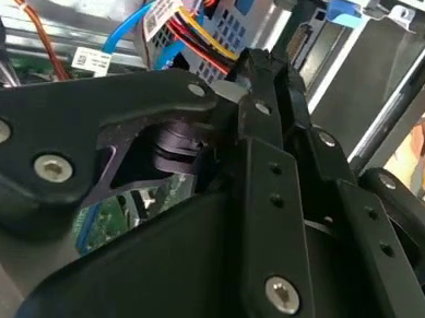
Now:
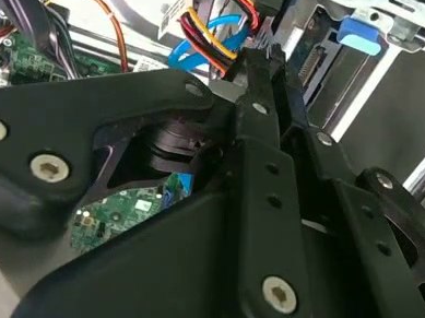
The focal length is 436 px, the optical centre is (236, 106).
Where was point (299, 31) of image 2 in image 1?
[287, 13]
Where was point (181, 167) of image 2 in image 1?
on the gripper
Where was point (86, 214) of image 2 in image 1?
hidden
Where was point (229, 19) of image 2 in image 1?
out of view
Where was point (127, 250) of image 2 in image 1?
on the gripper
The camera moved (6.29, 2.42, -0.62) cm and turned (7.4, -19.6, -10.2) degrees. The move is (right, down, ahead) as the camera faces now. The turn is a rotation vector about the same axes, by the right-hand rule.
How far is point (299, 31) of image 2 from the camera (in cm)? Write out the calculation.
Match in image 1: (287, 13)
Lens distortion: small
With the camera's turn undone = (287, 13) rotated by (-7.4, 19.6, 10.2) degrees = (461, 89)
Parallax in x = 461 - 299 = 162 px
Pixels from centre = 461 - 236 = 225 px
Depth = (focal length * move right - pixels from centre * move ahead) / parallax = (436 * 6.29 - 225 * (-0.62)) / 162 = (2742.44 - (-139.5)) / 162 = 2881.94 / 162 = 17.8 cm
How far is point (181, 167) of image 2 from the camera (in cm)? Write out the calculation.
Match in image 1: it moves with the camera, so can't triangulate
Depth ≈ 11.1 cm
